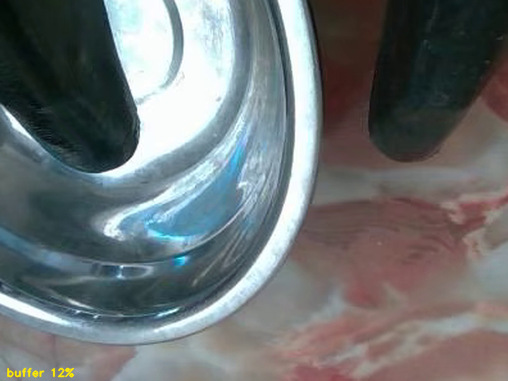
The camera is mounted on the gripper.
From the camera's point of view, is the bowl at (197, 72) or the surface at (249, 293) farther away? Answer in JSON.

{"value": "bowl at (197, 72)"}

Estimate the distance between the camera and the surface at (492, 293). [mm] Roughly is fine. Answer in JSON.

{"value_mm": 154}

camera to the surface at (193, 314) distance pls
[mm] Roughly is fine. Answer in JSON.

{"value_mm": 127}

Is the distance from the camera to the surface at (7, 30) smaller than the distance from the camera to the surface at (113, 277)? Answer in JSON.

{"value": true}

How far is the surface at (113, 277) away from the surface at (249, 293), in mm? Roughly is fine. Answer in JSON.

{"value_mm": 54}

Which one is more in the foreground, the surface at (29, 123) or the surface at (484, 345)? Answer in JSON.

{"value": "surface at (29, 123)"}

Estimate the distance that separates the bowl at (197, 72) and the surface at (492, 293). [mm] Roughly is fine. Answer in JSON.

{"value_mm": 110}

